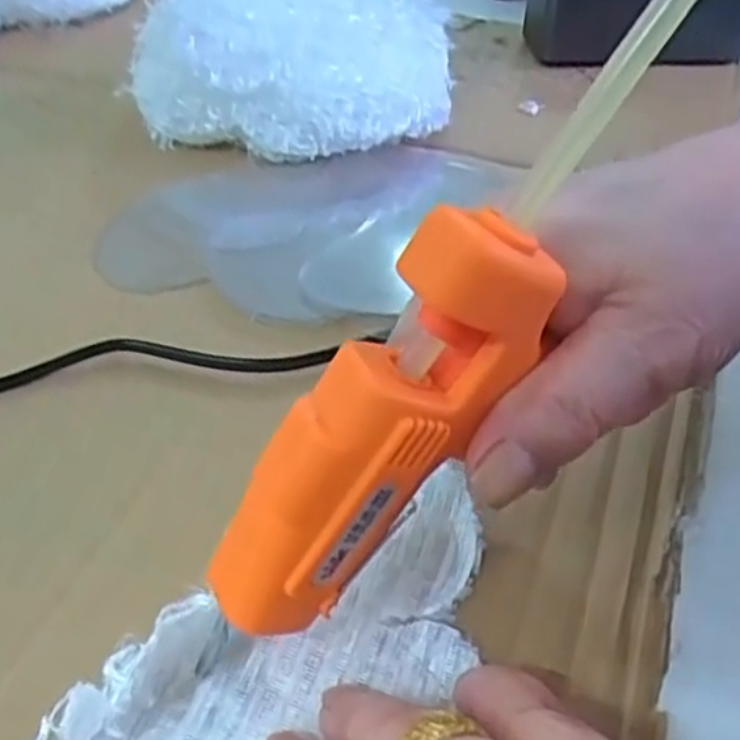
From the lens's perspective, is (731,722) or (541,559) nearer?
(731,722)

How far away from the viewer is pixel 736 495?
0.294 metres

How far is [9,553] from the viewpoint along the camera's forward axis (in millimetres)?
265

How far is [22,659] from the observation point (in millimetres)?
240

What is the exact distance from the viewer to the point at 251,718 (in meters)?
0.225

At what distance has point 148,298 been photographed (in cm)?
36.3

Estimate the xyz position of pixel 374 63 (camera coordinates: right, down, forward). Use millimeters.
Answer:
(2, -151, 438)

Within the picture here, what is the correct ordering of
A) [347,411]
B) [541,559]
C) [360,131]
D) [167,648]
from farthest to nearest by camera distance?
[360,131] > [541,559] > [167,648] > [347,411]

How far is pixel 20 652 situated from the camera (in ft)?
0.792

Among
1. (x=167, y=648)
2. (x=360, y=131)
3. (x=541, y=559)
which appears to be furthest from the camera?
(x=360, y=131)

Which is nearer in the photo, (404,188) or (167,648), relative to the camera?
(167,648)

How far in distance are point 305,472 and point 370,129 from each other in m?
0.274

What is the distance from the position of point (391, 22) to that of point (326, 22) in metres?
0.035

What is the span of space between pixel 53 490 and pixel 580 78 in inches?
16.04

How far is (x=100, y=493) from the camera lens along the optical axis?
0.284 m

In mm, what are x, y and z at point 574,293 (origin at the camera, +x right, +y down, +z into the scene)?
(47, -18, 206)

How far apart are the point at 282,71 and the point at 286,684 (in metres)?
0.296

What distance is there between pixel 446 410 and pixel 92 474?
14.3cm

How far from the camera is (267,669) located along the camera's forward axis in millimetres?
235

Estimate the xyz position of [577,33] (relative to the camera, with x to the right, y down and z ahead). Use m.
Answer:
(0.133, -0.216, 0.571)

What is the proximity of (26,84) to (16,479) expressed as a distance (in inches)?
13.02

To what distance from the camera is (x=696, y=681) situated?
0.801ft

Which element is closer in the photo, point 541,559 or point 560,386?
point 560,386
